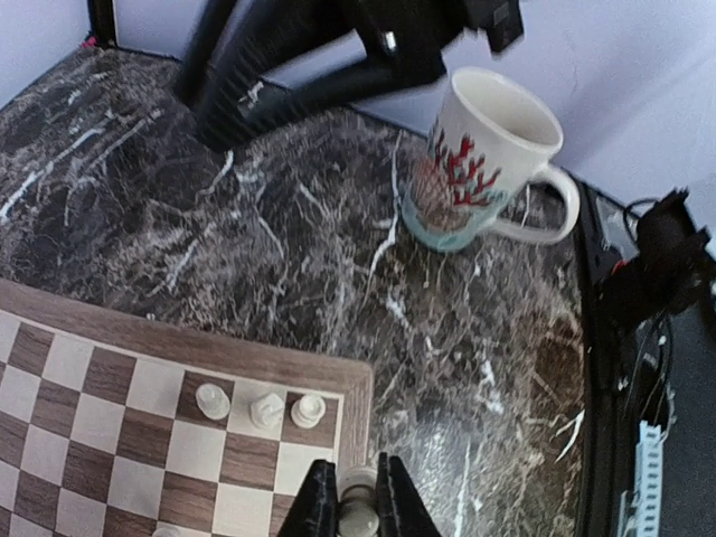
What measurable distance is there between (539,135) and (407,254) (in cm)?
14.8

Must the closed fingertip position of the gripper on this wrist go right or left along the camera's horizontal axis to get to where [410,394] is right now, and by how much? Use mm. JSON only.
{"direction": "right", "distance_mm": 41}

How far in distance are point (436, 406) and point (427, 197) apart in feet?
0.527

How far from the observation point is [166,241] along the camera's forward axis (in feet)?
0.911

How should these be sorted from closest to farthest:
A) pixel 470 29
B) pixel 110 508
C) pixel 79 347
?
pixel 470 29 → pixel 110 508 → pixel 79 347

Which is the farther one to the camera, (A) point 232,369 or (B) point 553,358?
(B) point 553,358

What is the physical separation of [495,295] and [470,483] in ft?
0.537

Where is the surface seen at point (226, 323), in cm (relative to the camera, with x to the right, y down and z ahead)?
(-8.5, 3.7, 25.7)

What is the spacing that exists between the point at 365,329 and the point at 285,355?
0.248 ft

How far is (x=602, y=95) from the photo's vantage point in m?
0.371

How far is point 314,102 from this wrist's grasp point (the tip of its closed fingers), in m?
0.108

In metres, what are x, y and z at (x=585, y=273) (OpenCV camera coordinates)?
(0.265, 0.004, 0.373)

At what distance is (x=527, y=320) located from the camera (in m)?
0.320

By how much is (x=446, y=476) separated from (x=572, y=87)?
1.457ft

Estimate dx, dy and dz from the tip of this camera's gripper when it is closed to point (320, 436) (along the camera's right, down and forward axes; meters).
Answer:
(-0.018, 0.041, 0.113)

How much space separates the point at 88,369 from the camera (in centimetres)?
18.8

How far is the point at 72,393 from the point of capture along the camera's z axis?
0.178 metres

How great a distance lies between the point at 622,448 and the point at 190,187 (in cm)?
46.3

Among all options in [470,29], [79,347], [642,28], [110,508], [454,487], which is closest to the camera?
[470,29]

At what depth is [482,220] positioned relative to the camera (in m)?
0.294

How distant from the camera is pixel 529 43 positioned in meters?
0.354

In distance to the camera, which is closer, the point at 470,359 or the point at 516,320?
the point at 470,359

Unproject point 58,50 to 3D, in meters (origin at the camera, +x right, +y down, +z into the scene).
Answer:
(-0.417, -0.316, 0.379)

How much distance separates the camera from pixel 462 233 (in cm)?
30.9

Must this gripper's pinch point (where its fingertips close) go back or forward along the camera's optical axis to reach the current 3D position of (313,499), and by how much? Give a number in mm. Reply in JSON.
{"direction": "back", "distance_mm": 21}

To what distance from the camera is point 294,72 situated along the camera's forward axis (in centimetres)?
42.7

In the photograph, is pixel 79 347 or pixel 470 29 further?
pixel 79 347
